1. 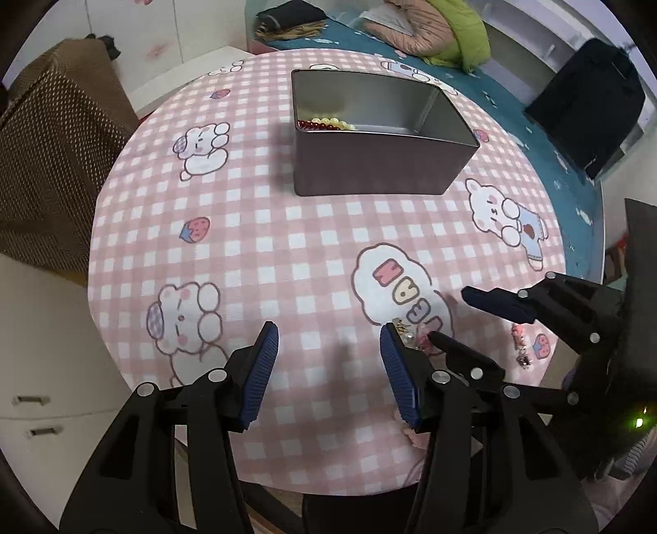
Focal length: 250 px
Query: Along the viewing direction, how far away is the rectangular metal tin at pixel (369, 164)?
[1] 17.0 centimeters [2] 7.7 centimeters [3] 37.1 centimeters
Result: 1
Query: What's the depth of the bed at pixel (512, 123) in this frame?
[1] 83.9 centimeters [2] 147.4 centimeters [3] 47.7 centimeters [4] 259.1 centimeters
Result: 1
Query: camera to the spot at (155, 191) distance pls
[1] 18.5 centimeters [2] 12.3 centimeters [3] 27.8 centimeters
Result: 1
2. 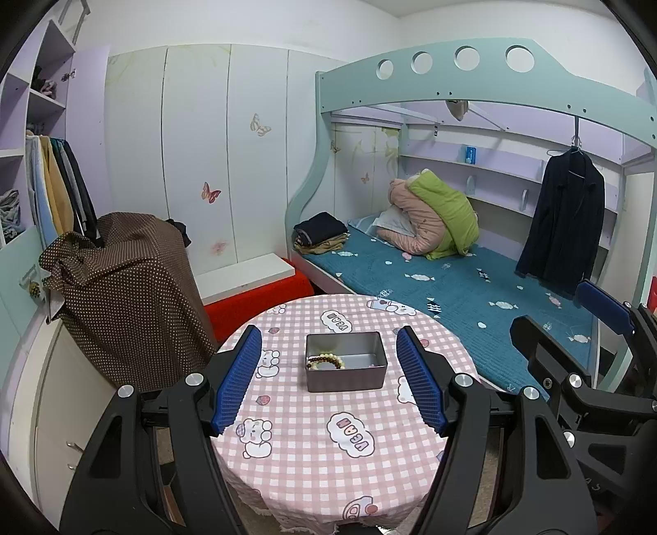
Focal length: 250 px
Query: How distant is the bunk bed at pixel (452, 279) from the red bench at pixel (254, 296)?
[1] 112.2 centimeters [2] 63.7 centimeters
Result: 1
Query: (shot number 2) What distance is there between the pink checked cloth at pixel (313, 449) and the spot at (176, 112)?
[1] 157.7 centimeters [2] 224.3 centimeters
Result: 1
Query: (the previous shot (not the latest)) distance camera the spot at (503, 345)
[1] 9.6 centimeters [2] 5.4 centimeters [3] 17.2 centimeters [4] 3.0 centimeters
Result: 3
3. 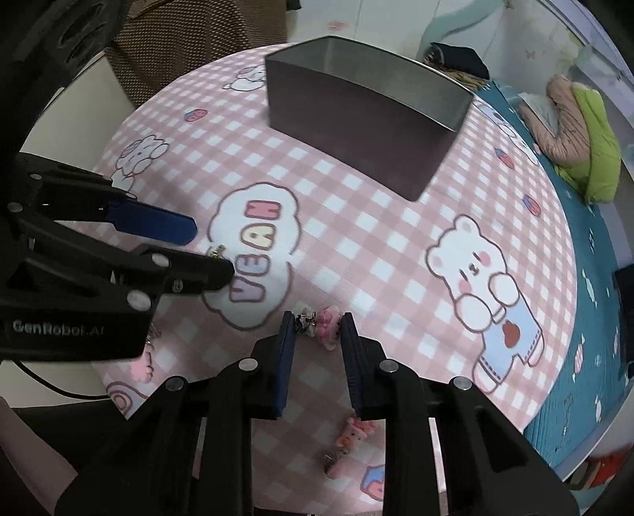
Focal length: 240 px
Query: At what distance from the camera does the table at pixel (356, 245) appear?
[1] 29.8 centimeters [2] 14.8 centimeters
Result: 2
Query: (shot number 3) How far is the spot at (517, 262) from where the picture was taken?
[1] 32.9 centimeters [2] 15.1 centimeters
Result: 2
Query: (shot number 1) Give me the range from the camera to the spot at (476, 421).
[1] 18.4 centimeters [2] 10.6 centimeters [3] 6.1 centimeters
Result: 3
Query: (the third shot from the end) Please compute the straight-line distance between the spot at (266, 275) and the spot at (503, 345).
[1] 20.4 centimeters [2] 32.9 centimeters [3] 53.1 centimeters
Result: 1
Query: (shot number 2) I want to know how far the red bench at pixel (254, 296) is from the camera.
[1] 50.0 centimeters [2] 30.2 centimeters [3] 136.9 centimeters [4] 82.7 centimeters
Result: 3
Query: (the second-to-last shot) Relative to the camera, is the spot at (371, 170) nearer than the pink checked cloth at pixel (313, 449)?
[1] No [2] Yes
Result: 1
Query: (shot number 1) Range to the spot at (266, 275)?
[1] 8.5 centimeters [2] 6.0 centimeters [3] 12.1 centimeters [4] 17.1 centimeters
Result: 4
